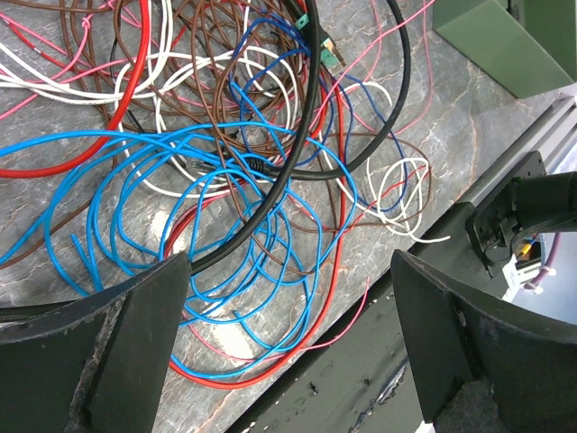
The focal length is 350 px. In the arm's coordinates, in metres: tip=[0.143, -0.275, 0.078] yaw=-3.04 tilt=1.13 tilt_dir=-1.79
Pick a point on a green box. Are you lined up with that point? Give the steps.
Green box: pixel (526, 50)
Spot straight below the gripper: (224, 264)
Offset right in the picture ≈ 0.306 m
Offset up in the picture ≈ 0.224 m
Picture right, in the arm's axes = (cos(yaw), sin(yaw)) = (cos(-3.04), sin(-3.04)) = (-0.995, -0.101)
Picture up, in the arm's axes = (-sin(yaw), cos(yaw)) = (0.101, -0.995)
Move = offset right · picture right + offset up · picture up = 0.306 · (-0.995, -0.101) + 0.224 · (0.101, -0.995) = (-0.282, -0.254) m
New position = tip + move = (0.143, -0.275) + (-0.282, -0.254) = (-0.139, -0.529) m
Distance to move = √((-0.282)² + (-0.254)²) = 0.380 m
Lined up (within 0.02 m)? 0.380 ≥ 0.02, so no
